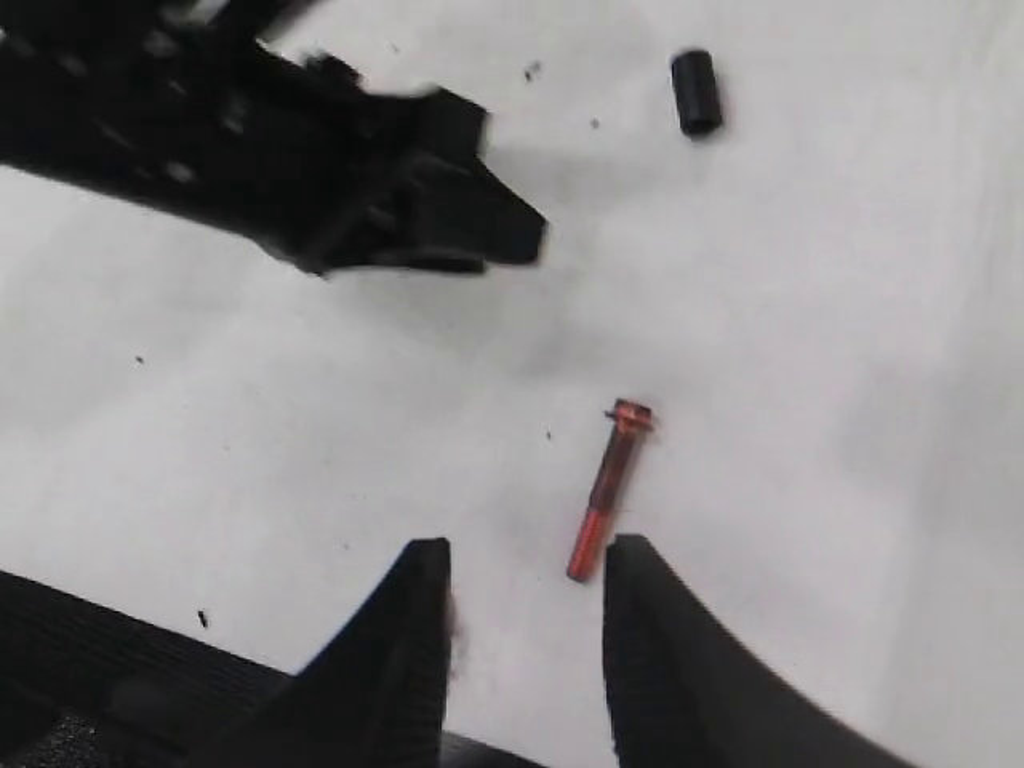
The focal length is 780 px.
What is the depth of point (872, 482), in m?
0.278
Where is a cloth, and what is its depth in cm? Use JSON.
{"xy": [832, 402], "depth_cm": 28.8}
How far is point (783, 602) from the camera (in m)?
0.280
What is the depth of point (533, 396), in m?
0.323
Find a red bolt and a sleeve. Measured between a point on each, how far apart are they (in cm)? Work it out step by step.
Red bolt: pixel (608, 488), depth ≈ 30.3 cm
Sleeve: pixel (696, 90), depth ≈ 31.4 cm
Gap across the image ≈ 16.1 cm
Depth gap = 31.4 - 30.3 = 1.1 cm
Total distance = √(gap across the image² + depth gap²) = √(16.1² + 1.1²) = 16.1 cm
